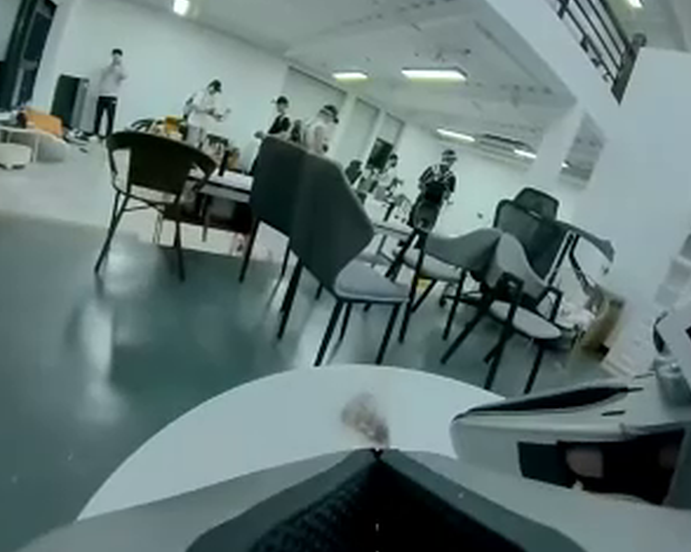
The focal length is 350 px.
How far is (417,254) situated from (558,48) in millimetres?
2613

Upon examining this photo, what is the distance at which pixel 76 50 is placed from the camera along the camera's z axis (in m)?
4.127

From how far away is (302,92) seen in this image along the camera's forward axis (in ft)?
16.741

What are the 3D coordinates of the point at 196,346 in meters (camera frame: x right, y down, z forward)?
(-0.596, 0.280, 1.364)

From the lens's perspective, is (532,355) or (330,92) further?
(330,92)

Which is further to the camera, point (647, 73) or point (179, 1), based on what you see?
point (179, 1)

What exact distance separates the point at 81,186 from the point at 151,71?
9.350 ft

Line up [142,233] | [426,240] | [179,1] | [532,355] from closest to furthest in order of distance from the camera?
[426,240], [142,233], [532,355], [179,1]

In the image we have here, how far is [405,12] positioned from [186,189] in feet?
10.574

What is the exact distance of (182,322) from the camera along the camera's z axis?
1.466 m

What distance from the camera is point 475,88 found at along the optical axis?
4293 millimetres

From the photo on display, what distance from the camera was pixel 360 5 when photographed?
11.402 feet

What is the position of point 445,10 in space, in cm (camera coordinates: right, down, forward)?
(91.6, -254.4, 284.4)

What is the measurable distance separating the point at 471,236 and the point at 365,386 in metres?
1.687

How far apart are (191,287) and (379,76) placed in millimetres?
4461

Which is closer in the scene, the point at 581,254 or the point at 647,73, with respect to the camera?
the point at 581,254

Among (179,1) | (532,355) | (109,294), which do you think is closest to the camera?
(109,294)

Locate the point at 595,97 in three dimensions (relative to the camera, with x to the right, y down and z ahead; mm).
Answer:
(2757, -2005, 3171)

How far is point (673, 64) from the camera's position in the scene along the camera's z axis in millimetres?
2839

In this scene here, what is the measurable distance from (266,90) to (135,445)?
5900 mm

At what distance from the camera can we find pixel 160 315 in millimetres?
1458

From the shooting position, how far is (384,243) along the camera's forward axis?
3.215 metres

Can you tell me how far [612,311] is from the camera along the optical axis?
127.33 inches
